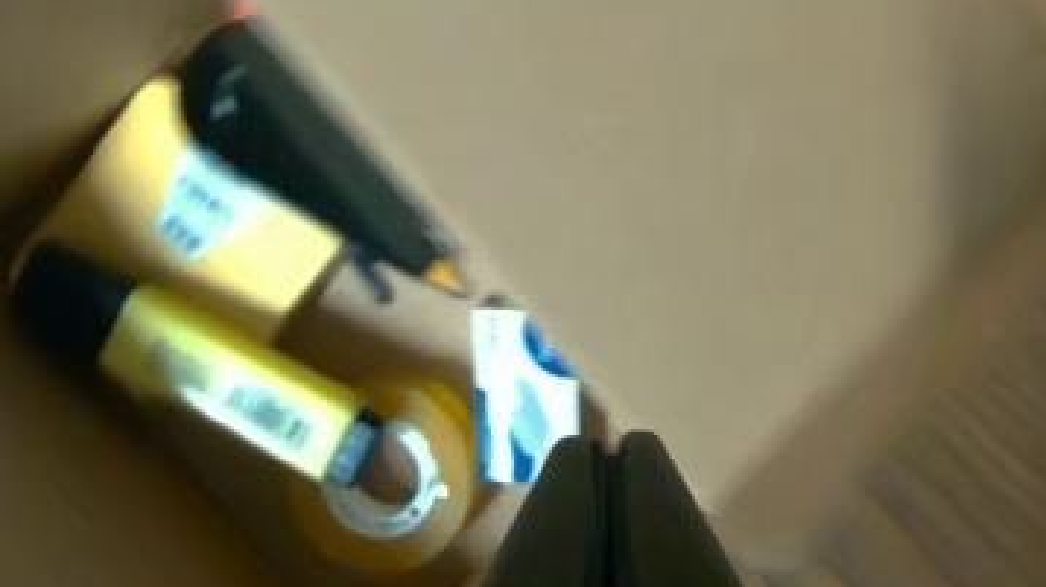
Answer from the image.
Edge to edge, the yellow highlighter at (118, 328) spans 2.7 cm.
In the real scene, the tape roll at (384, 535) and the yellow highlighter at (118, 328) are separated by 10.2 cm, point to point.
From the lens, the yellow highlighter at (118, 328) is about 28.5 cm away.
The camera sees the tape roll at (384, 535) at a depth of 27.7 cm.
